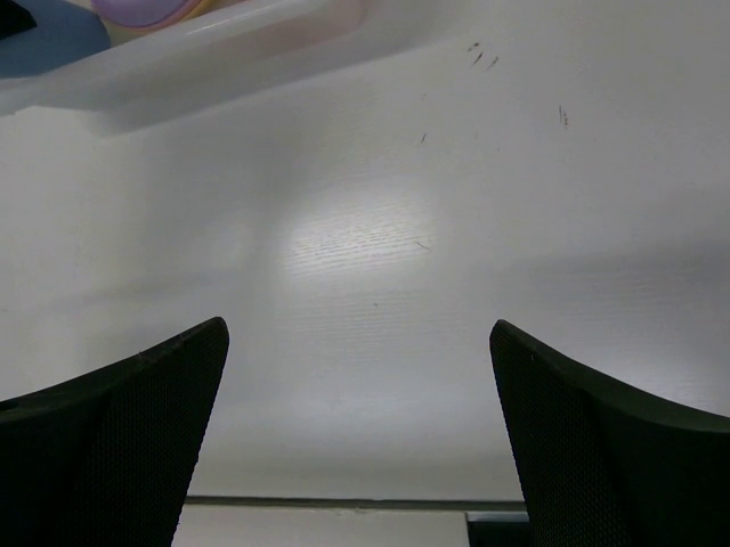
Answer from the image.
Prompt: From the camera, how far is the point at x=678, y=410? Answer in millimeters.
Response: 76 mm

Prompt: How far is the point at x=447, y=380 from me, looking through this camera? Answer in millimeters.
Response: 418 mm

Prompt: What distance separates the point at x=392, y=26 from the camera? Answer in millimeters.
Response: 405 mm

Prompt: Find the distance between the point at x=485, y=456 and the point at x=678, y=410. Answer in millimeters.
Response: 374 mm

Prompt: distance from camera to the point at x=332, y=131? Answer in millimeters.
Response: 429 mm

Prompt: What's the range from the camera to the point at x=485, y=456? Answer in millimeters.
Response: 415 mm

